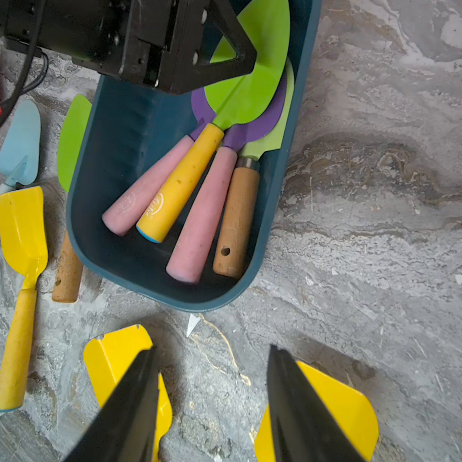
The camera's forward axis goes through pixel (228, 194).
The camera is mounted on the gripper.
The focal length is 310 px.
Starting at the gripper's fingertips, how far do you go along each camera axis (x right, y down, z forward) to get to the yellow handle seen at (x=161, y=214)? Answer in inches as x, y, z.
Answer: (-1.7, -1.3, 5.9)
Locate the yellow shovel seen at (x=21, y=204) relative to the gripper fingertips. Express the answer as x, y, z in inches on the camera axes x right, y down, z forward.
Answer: (-8.2, -1.4, 9.3)
